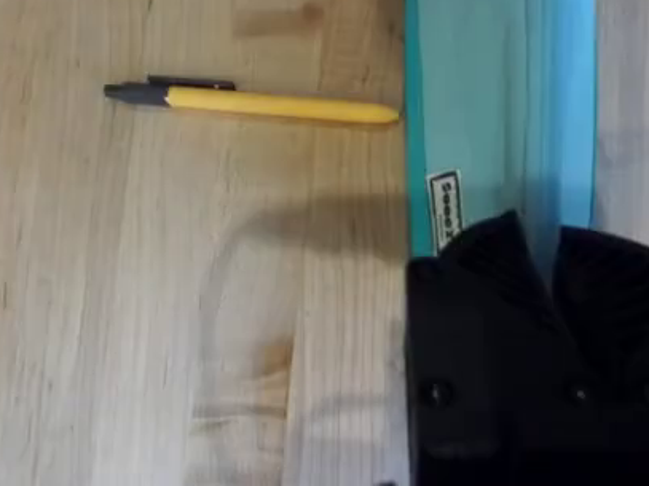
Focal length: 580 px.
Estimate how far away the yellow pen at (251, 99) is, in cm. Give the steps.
Actual span ≈ 14.6 cm
Endpoints: (106, 86), (396, 112)
Span in the image = sqrt((396 - 106)^2 + (112 - 86)^2) = 291 px
Depth = focal length * actual span / span in the image = 580 * 14.6 / 291 = 29.1 cm
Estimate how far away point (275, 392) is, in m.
0.28
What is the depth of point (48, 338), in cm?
28.5
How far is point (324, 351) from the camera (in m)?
0.28
